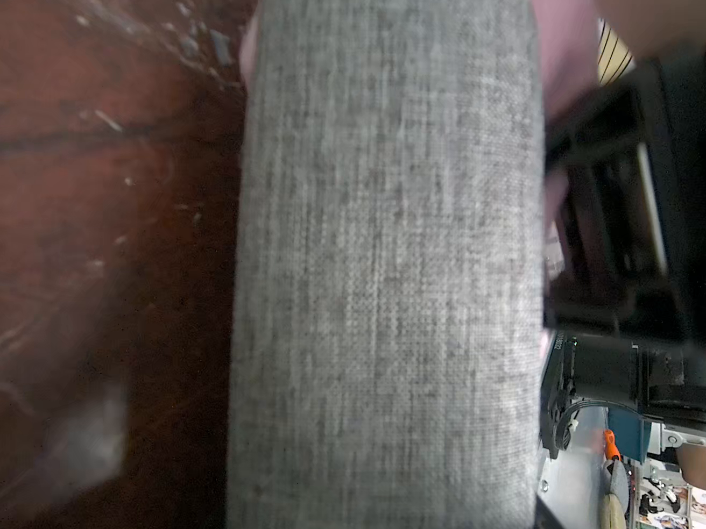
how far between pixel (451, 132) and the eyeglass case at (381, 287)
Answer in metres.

0.026 metres

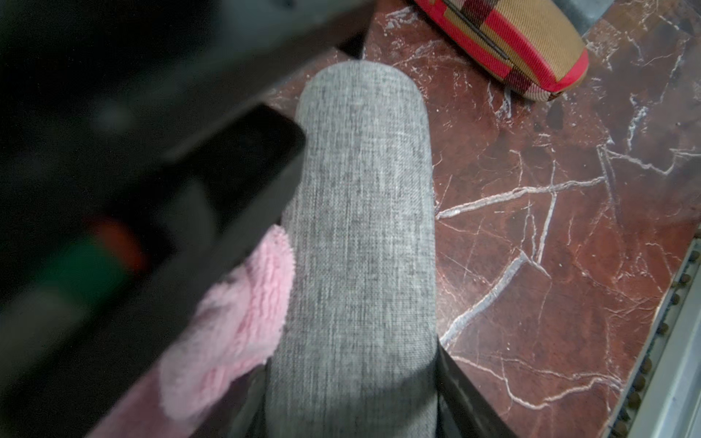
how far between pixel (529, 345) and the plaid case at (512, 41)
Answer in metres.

0.170 metres

